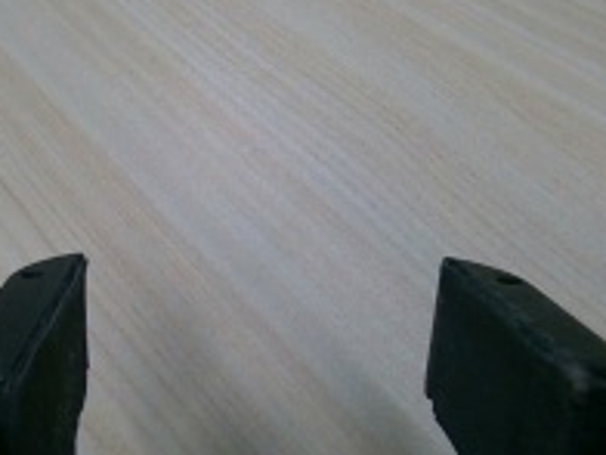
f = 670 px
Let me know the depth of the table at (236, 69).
about 16.9 centimetres
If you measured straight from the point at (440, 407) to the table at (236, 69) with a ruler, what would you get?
about 9.7 centimetres
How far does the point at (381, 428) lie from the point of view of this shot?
about 12.4 centimetres
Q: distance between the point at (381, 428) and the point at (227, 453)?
about 2.8 centimetres
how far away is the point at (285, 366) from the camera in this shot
about 13.0 centimetres
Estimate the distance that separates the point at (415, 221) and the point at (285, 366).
about 4.2 centimetres
